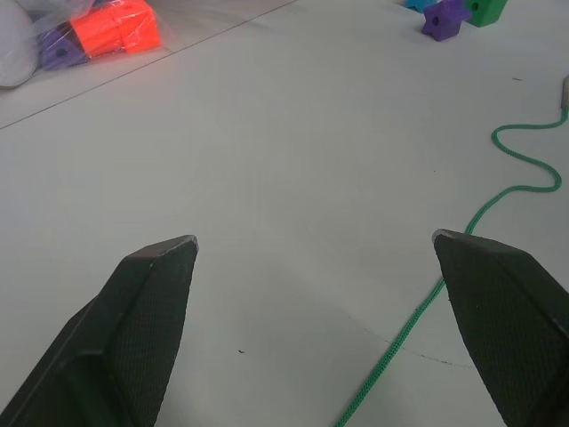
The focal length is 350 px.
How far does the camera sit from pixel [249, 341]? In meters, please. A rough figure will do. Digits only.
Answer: 0.14
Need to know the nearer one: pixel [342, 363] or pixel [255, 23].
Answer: pixel [342, 363]
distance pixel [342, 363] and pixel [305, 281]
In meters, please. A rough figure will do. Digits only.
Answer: 0.04
